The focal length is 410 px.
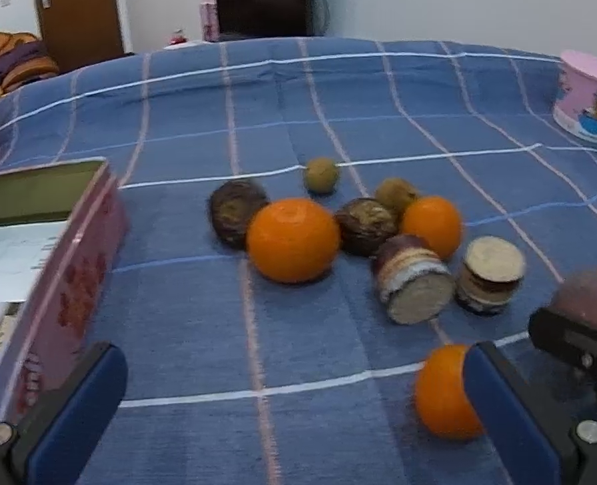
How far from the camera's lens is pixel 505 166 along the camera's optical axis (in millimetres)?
310

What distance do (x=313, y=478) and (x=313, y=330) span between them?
72 mm

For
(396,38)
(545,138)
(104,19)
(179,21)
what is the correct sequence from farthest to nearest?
(104,19) > (179,21) > (396,38) > (545,138)

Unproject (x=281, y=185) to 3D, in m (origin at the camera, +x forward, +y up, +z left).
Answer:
(0.291, 0.041, 0.012)

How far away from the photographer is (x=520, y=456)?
0.234ft

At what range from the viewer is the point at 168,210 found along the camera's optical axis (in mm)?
270

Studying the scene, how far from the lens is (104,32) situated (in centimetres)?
349.7

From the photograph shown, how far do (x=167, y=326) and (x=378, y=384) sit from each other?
0.341 feet

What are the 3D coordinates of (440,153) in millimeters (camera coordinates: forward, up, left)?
(329, 76, -122)

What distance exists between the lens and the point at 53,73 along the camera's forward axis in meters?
2.554

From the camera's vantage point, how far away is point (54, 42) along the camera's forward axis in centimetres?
317.5

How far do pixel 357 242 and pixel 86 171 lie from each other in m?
0.178

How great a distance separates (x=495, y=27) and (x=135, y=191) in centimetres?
121.5

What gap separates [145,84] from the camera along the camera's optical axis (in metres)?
0.395

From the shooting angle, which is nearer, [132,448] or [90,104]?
[132,448]

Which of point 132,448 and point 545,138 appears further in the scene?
point 545,138

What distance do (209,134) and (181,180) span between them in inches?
3.28

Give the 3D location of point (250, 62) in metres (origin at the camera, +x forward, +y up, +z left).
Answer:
(0.407, 0.193, 0.052)

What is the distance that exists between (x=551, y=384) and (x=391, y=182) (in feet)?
0.502

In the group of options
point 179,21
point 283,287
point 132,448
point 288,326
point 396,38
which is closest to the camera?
point 132,448

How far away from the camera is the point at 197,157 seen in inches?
12.97

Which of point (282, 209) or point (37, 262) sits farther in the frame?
point (37, 262)

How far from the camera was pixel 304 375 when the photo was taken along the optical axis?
0.554ft
